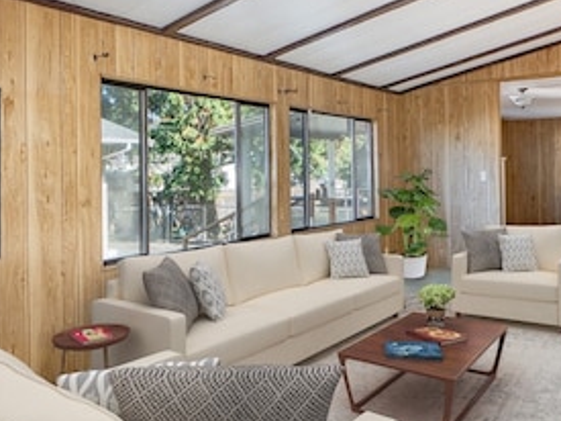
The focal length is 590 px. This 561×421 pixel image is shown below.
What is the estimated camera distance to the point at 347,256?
5.02 meters

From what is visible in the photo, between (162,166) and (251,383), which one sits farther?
(162,166)

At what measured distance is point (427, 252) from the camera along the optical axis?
7.79 m

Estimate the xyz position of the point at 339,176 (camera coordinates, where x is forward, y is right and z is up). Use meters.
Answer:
(6.85, 0.68, 0.39)

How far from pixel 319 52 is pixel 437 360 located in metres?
3.40

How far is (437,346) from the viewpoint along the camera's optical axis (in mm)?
3078

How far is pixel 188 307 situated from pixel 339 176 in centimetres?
373

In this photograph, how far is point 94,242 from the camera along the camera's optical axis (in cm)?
381

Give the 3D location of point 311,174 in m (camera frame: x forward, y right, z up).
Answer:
(6.33, 0.32, 0.39)

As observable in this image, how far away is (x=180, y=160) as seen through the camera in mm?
4642

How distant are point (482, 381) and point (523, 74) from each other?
4821 mm

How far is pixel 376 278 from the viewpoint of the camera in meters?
4.94

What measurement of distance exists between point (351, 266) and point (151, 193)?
5.87ft

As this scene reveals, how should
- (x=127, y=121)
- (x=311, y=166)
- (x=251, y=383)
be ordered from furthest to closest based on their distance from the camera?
(x=311, y=166), (x=127, y=121), (x=251, y=383)

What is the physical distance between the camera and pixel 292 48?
5264 millimetres

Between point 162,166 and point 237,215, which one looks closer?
point 162,166

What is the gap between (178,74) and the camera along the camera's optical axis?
448 centimetres

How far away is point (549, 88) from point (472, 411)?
255 inches

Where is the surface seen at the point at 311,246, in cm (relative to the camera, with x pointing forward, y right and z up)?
(500, 25, -30)

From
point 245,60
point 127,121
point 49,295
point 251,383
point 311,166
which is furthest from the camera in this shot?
point 311,166

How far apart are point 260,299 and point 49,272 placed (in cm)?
147

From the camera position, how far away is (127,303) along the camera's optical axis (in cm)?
346

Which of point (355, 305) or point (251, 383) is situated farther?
point (355, 305)
